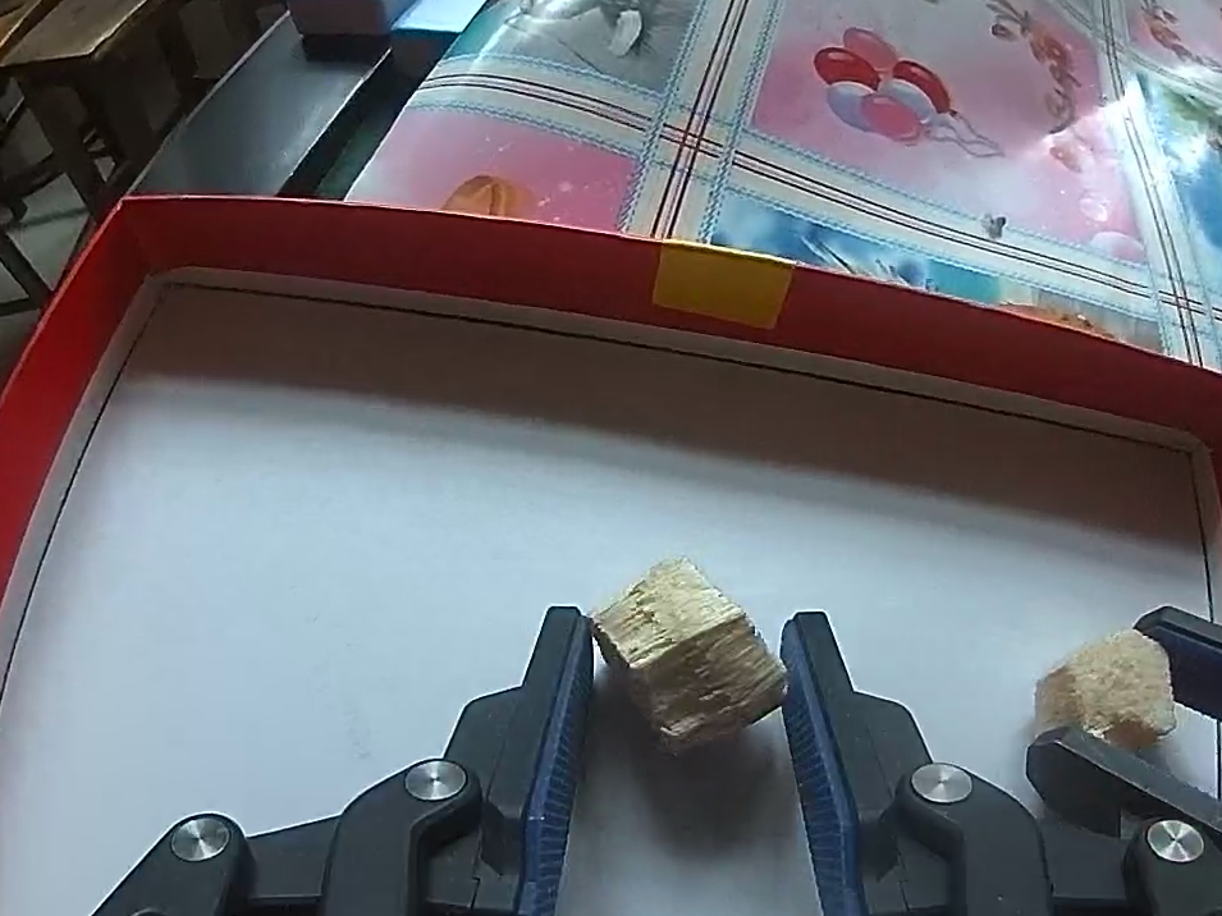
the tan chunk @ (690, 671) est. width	2.1 centimeters
